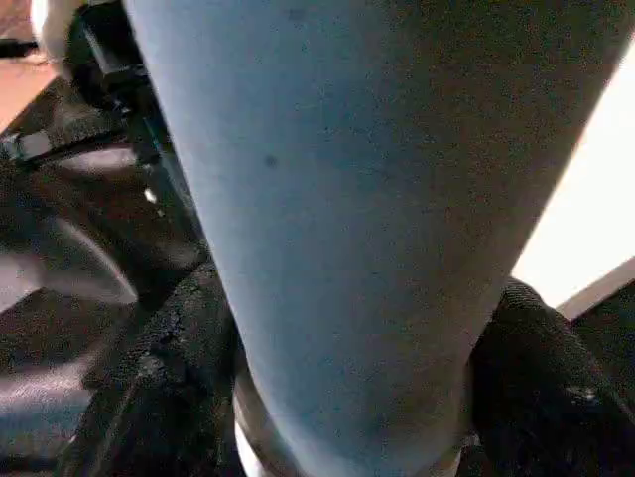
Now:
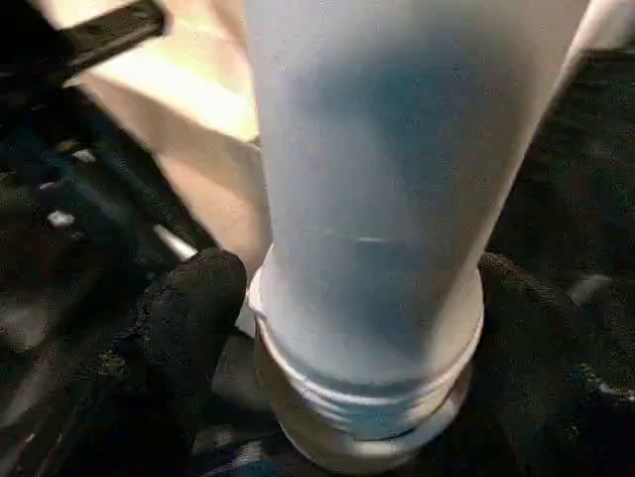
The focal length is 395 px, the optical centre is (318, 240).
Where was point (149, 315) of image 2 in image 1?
on the gripper
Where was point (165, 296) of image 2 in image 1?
on the gripper
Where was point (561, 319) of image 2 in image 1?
on the gripper
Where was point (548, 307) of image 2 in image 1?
on the gripper
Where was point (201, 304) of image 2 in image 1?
on the gripper
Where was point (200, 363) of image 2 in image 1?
on the gripper
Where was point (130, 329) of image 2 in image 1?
on the gripper
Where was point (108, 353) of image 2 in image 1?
on the gripper
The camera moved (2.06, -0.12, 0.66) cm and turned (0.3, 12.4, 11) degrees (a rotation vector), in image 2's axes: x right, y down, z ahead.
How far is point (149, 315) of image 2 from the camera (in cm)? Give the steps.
Match in image 1: it moves with the camera, so can't triangulate
Depth by eye ≈ 6.9 cm
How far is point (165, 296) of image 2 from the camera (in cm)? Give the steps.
Match in image 1: it moves with the camera, so can't triangulate
Depth by eye ≈ 7.3 cm
